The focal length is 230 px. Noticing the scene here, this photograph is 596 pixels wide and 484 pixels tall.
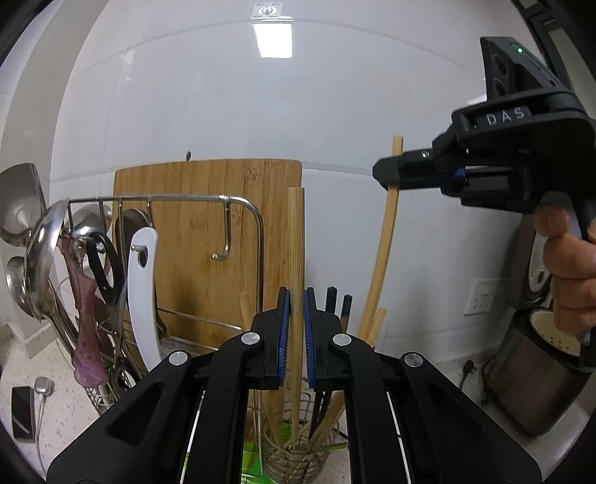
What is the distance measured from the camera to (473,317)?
0.407m

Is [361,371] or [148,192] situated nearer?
[361,371]

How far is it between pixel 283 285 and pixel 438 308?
36.8 cm

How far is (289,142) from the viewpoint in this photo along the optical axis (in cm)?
33.3

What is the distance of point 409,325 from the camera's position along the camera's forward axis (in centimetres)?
40.3

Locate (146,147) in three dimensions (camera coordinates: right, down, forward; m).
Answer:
(-0.266, -0.170, 0.327)

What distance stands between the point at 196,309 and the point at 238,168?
0.157 m

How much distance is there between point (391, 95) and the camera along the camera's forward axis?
12.45 inches

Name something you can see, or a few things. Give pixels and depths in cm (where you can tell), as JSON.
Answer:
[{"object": "wire holder", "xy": [298, 458]}, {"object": "cutting board", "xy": [208, 237], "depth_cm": 22.0}, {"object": "rack", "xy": [168, 197]}]

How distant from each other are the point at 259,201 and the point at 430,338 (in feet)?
1.518

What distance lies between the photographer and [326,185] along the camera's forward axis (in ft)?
1.138

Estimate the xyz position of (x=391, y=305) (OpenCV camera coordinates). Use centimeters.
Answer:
(18.1, 11.7, 39.2)

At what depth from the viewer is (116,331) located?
0.129 meters

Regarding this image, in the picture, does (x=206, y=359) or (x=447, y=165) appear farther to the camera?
(x=447, y=165)

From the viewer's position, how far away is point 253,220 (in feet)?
0.704

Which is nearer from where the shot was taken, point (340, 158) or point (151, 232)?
point (151, 232)

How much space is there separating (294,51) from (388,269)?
1.387 ft

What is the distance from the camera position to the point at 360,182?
0.347 meters
